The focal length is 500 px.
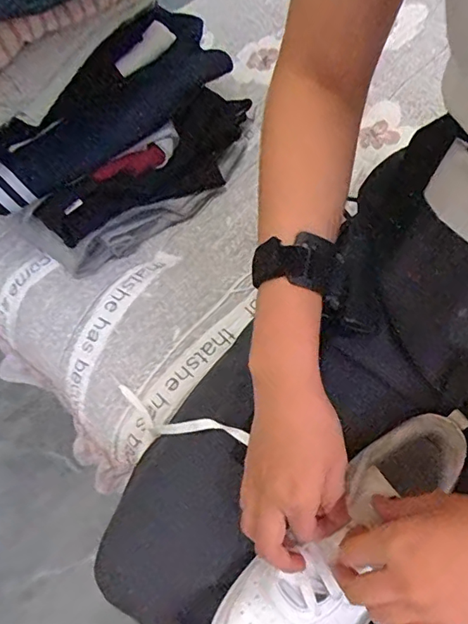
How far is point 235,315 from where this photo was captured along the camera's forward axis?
53.0 cm

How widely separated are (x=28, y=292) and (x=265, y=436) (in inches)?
15.11

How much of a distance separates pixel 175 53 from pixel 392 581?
2.009ft

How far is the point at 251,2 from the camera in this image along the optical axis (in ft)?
2.632

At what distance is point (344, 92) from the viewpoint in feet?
1.053

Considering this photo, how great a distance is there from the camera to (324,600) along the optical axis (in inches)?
13.81

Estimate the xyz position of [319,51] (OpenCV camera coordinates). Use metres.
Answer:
(0.054, -0.163, 0.312)

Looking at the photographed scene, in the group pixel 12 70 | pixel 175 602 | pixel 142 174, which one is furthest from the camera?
pixel 142 174

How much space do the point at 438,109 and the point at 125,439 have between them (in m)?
0.552

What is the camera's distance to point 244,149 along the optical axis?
2.141 ft

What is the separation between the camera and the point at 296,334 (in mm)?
323

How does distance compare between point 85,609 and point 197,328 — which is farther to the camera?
point 85,609

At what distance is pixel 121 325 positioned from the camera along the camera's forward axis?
1.809 feet

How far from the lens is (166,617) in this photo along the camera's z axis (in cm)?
41.6

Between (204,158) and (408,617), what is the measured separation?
0.516 m

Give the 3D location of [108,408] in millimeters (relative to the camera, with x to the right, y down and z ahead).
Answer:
(-128, 101, 536)

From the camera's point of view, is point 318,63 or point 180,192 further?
point 180,192

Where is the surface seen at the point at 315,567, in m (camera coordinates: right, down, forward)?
(0.060, 0.187, 0.357)

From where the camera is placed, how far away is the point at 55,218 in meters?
0.537

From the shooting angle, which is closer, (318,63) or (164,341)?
(318,63)

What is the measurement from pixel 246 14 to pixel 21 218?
484 mm

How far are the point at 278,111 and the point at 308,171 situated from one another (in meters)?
0.045

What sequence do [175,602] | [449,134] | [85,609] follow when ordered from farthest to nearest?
[85,609] > [175,602] > [449,134]
